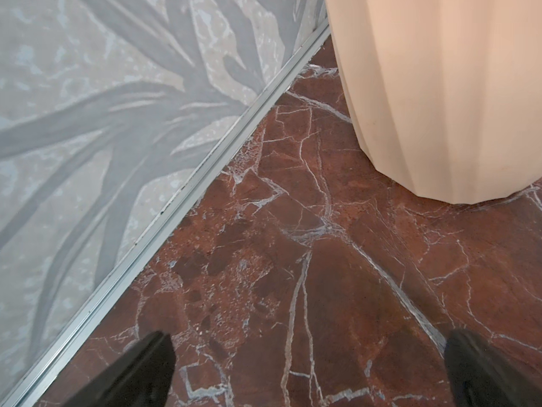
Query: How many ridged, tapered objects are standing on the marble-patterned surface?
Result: There is one ridged, tapered object on the marble-patterned surface.
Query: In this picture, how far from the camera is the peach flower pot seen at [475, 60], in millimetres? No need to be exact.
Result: 87
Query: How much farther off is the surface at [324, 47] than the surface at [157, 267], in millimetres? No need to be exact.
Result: 65
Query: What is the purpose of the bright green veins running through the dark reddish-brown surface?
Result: The veins in the reddish-brown surface are whitish-grey rather than bright green.
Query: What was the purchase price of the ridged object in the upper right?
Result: The photo does not show its price.
